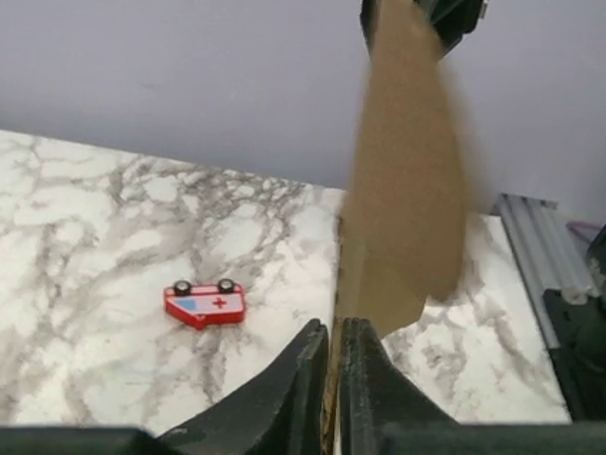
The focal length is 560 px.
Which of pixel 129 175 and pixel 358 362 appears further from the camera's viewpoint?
pixel 129 175

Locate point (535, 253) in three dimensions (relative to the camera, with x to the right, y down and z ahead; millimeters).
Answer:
(295, 33, 684)

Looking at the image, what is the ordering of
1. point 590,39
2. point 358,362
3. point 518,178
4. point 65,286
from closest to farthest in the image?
1. point 358,362
2. point 65,286
3. point 590,39
4. point 518,178

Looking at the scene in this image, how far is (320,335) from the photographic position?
0.13 metres

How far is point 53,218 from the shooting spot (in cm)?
61.1

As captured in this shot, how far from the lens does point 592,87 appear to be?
27.01 inches

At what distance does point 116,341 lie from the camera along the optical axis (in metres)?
0.48

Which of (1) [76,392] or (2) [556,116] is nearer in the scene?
(1) [76,392]

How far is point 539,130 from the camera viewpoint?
0.73 m

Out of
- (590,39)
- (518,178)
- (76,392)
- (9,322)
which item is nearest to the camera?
(76,392)

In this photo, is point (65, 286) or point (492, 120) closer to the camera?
point (65, 286)

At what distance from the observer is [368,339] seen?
12.2 cm

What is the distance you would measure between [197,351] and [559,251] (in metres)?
0.48

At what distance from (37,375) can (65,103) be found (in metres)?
0.44

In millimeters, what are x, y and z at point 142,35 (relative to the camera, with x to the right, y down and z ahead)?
(-191, -230, 708)

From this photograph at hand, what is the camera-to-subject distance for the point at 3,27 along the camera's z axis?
0.72m

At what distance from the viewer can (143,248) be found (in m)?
0.59

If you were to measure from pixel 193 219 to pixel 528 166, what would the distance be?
0.46m

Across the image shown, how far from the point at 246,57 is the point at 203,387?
42.2cm

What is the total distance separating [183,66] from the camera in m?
0.72

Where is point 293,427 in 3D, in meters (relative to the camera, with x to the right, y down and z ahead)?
(-0.001, 0.028, 0.078)

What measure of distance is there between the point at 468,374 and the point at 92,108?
1.899ft

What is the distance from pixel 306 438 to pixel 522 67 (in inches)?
27.79
